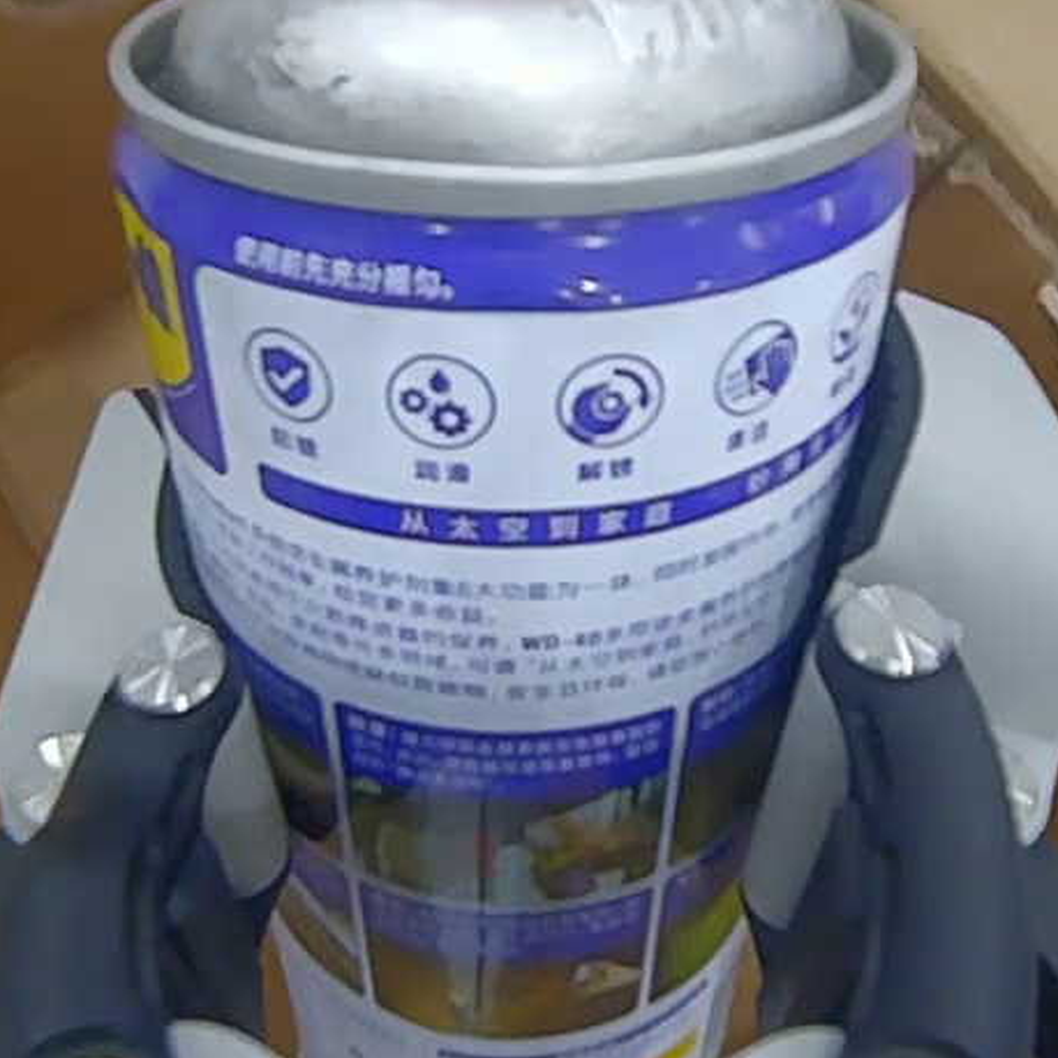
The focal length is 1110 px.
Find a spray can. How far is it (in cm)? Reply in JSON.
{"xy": [518, 183], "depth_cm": 6.8}
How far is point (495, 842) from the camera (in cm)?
9.4
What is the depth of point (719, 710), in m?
0.093
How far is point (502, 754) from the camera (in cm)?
8.9
